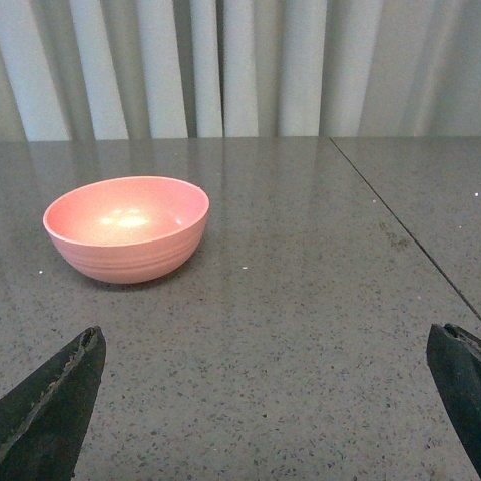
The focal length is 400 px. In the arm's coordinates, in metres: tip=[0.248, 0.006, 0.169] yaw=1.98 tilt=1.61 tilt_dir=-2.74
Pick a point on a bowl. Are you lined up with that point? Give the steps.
Bowl: pixel (127, 228)
Going straight down, the gripper lands: below the picture
Offset right in the picture ≈ -0.104 m
Offset up in the picture ≈ 0.276 m
Picture right, in the arm's axes = (cos(yaw), sin(yaw)) = (cos(1.98), sin(1.98)) = (-0.398, 0.917)
Picture up, in the arm's axes = (-sin(yaw), cos(yaw)) = (-0.917, -0.398)
Move = offset right × picture right + offset up × picture up = -0.104 × (-0.398, 0.917) + 0.276 × (-0.917, -0.398) = (-0.212, -0.205) m
New position = tip + move = (0.248, 0.006) + (-0.212, -0.205) = (0.036, -0.199) m
Distance to move = √((-0.212)² + (-0.205)²) = 0.295 m
Lined up (within 0.02 m)? 0.295 ≥ 0.02, so no
